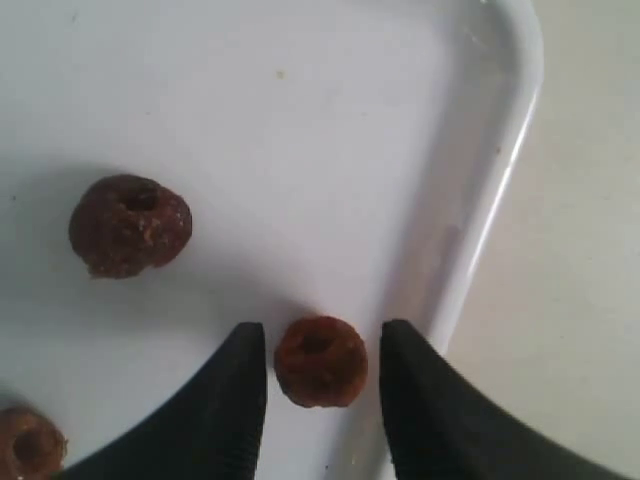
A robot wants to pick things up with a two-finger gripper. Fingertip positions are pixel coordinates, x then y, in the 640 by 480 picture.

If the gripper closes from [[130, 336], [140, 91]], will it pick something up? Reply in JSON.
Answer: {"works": true}

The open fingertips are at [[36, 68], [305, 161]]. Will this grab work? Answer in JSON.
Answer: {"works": false, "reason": "misses"}

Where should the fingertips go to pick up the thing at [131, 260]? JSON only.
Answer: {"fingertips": [[76, 143], [199, 290]]}

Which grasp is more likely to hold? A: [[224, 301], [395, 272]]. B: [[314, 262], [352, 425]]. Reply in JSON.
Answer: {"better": "B", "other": "misses"}

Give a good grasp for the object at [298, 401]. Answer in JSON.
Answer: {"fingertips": [[235, 362], [402, 337]]}

